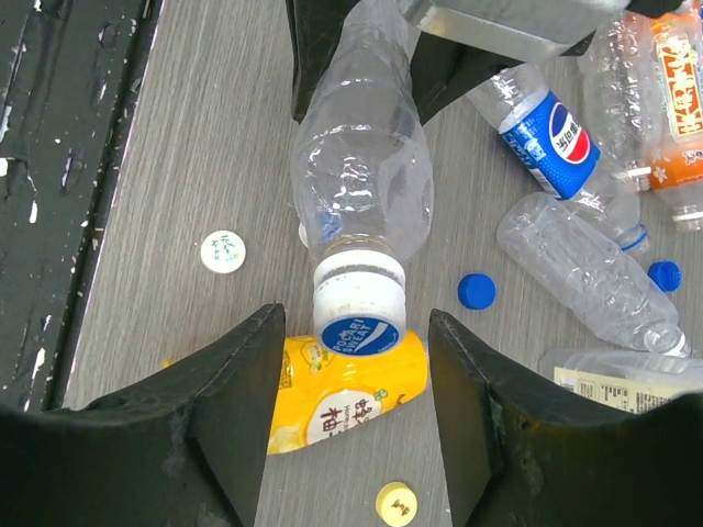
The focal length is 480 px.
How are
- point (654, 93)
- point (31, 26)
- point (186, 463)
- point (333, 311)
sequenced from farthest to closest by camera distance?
point (654, 93), point (31, 26), point (333, 311), point (186, 463)

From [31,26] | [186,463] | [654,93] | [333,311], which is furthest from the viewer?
[654,93]

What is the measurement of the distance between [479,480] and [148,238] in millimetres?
297

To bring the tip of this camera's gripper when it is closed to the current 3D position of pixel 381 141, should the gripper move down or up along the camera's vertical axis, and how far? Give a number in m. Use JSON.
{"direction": "up", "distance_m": 0.061}

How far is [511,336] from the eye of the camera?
409 millimetres

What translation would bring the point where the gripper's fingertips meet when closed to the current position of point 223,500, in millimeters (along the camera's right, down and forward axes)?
(-24, 26, -62)

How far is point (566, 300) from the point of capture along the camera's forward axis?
1.286 ft

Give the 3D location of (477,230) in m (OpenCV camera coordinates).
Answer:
(0.108, -0.029, 0.404)

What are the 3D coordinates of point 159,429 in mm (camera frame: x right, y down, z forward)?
(-24, 21, 61)

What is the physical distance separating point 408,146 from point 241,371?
113mm

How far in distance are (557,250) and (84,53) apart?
0.37m

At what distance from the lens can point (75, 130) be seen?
0.31 metres

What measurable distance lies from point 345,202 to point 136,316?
0.22m

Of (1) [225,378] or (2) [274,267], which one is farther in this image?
(2) [274,267]

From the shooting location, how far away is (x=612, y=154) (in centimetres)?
41.8

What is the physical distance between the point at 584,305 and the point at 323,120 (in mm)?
309

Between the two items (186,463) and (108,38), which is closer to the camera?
(186,463)

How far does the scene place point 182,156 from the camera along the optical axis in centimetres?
33.4

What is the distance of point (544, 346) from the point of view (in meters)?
0.42

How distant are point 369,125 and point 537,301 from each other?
30.8 centimetres

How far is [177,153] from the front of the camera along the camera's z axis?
1.094ft

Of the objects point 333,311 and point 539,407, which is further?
point 333,311

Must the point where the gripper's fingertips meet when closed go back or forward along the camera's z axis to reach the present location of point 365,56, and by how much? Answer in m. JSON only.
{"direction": "forward", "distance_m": 0.046}

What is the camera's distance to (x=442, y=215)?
39.5 cm

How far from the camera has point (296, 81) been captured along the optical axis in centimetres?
21.6

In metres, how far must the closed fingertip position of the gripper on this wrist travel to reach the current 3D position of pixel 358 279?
0.01

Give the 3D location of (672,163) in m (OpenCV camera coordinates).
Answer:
(0.293, -0.092, 0.423)
